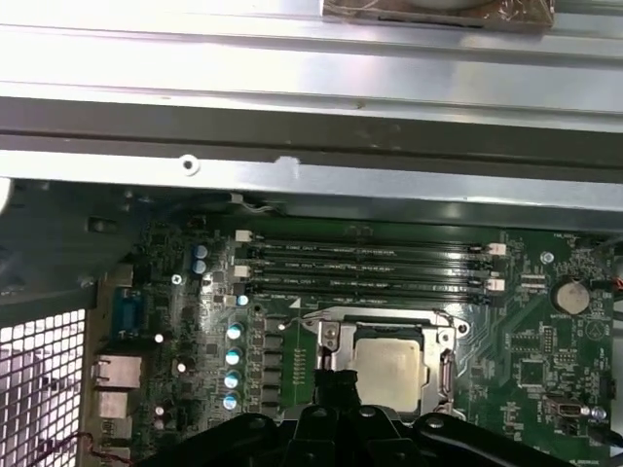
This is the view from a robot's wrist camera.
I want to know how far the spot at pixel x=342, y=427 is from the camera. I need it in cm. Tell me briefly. In this image, the depth of the spot at pixel x=342, y=427 is roughly 11 centimetres.
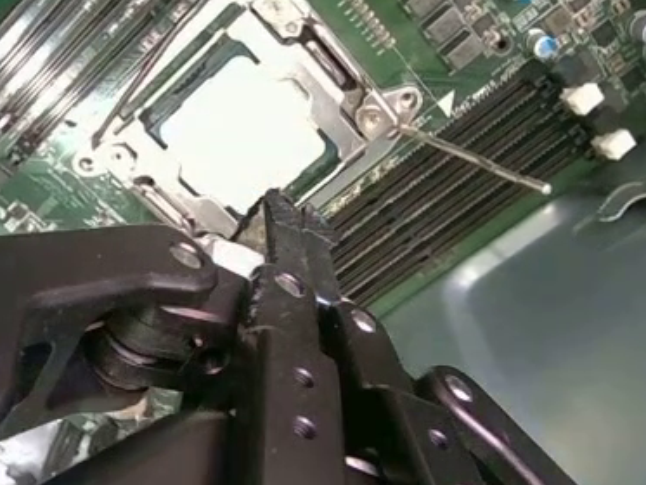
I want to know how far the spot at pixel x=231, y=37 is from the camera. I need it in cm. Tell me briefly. In this image, the depth of the spot at pixel x=231, y=37 is roughly 21 centimetres.
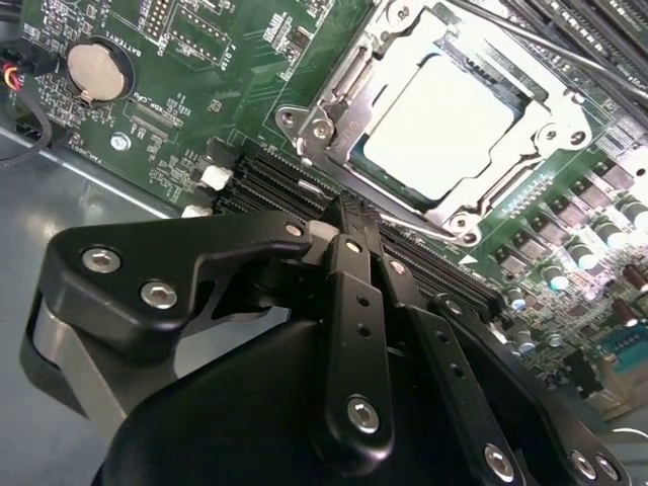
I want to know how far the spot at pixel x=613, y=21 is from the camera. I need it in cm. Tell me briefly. In this image, the depth of the spot at pixel x=613, y=21 is roughly 13 centimetres.
